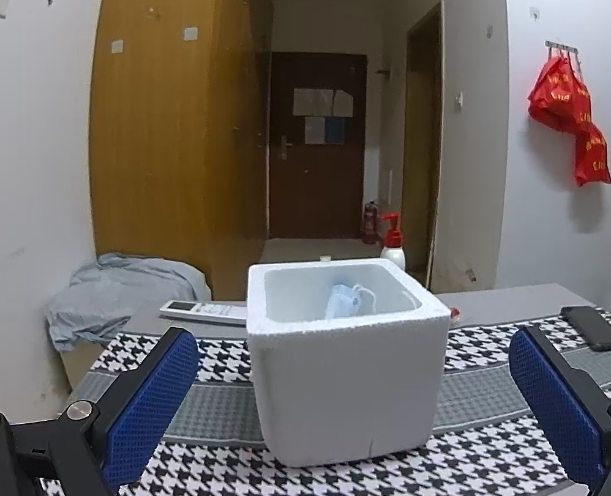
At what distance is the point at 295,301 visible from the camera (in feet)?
1.469

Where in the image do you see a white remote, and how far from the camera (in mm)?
[203, 312], 652 mm

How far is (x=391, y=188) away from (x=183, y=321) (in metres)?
3.040

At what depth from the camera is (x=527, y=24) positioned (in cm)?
122.5

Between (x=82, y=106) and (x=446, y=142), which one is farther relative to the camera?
(x=446, y=142)

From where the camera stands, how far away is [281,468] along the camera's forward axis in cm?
33.0

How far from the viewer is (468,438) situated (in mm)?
348

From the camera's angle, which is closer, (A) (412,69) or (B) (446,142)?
(B) (446,142)

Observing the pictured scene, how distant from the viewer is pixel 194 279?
153.4 centimetres

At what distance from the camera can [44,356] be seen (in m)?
1.131

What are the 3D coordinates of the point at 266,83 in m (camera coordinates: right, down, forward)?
(-0.424, -1.616, 3.478)

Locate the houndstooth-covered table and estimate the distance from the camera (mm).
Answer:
(289,492), 300 mm

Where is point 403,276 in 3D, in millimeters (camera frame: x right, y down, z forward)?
(106, 32, 401)

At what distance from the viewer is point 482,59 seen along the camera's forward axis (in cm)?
151.7

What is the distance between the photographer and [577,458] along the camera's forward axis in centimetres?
5.9

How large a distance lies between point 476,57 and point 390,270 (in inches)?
66.29

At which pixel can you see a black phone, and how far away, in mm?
[594, 328], 510 mm

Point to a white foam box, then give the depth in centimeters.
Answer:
(344,360), 29.9 centimeters

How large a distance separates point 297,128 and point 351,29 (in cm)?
126.6

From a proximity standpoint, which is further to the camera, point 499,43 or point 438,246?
point 438,246

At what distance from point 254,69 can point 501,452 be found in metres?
2.936
